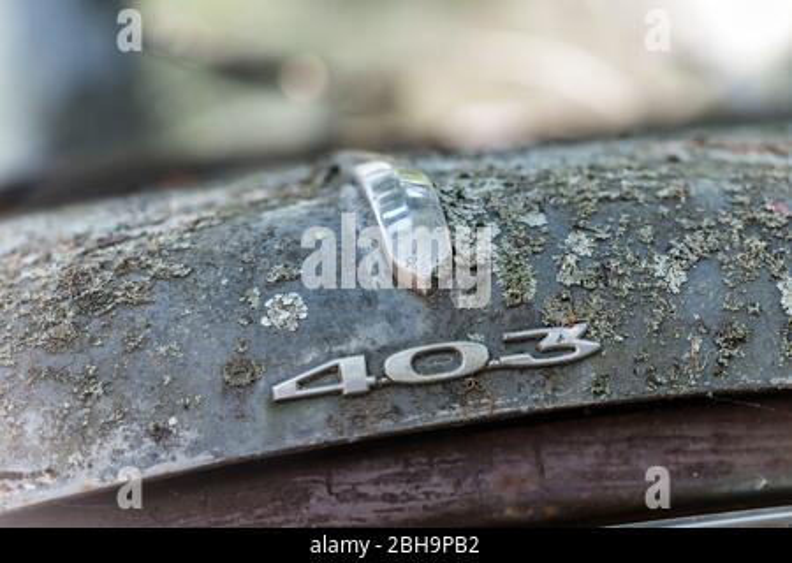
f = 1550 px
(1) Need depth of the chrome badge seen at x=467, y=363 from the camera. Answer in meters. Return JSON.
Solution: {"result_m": 0.578}
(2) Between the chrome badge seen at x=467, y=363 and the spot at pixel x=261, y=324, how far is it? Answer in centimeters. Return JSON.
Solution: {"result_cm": 8.1}
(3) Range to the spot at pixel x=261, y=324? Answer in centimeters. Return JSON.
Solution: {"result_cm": 59.4}
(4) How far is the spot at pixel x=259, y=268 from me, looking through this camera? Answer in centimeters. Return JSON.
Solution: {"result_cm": 61.8}
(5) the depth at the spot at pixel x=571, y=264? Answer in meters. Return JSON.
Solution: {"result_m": 0.612}
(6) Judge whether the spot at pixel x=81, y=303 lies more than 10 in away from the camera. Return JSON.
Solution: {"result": true}
